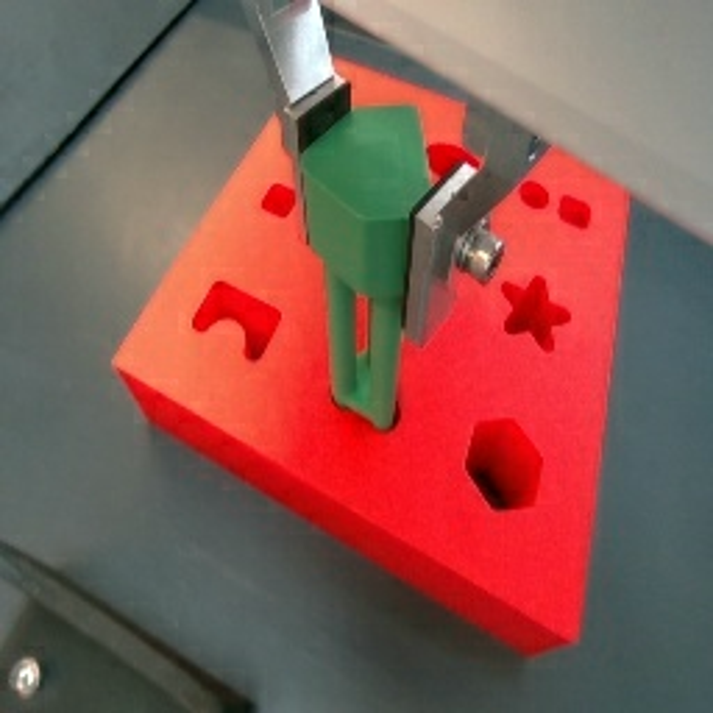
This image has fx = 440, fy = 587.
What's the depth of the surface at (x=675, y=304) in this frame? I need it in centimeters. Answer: I'd estimate 30.0 centimeters.
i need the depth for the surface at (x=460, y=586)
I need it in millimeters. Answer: It's about 189 millimeters away.
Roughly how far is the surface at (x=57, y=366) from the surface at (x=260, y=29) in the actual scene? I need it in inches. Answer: Approximately 9.2 inches.
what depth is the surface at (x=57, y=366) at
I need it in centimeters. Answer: About 27.1 centimeters.
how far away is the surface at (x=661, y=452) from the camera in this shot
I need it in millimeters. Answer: Estimated at 256 millimeters.
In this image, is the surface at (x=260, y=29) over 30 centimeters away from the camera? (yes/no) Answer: no
